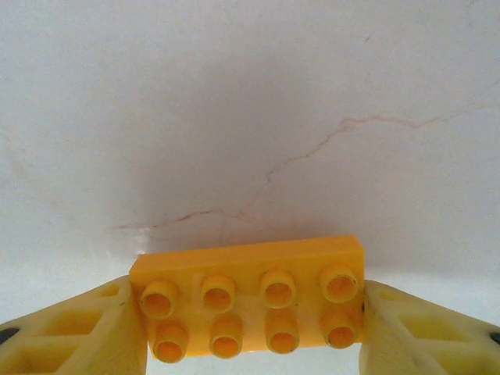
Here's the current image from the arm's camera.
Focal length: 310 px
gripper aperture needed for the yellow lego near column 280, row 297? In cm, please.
3.2cm

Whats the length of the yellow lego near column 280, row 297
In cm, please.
5.8cm

